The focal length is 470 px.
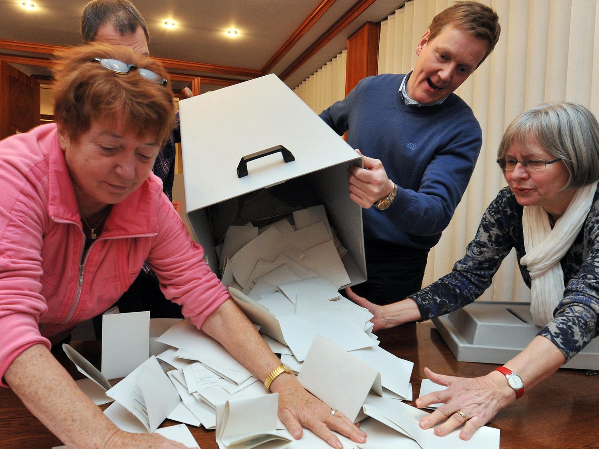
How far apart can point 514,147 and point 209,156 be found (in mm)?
738

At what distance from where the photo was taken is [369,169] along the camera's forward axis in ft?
3.30

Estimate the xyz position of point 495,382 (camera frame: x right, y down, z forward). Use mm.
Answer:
(355, 287, 864)

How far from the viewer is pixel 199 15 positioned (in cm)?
395

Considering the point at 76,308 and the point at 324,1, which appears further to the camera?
the point at 324,1

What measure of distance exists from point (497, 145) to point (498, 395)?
1.94 metres

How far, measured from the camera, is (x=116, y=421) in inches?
29.5

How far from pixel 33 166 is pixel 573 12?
2.13 m

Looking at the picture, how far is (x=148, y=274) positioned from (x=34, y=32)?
4.24 m

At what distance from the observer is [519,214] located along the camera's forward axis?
128 cm

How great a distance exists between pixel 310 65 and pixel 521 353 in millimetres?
4355

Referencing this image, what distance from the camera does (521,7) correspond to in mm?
2314

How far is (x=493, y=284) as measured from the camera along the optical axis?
2413 mm

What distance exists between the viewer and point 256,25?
4.13m

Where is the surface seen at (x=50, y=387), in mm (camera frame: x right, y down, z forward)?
(-344, 226, 650)

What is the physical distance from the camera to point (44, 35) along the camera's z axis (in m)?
4.52

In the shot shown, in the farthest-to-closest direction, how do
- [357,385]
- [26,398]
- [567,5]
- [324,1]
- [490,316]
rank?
[324,1] > [567,5] > [490,316] > [357,385] > [26,398]

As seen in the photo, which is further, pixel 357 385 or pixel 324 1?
pixel 324 1

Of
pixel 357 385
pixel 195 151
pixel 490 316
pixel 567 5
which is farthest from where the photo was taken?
pixel 567 5

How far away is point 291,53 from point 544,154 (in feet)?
12.9

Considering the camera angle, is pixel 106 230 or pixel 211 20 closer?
pixel 106 230

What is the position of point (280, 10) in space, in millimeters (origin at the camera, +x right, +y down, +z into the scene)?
(-157, -1717, 3793)

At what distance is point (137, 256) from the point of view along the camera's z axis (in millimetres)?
957
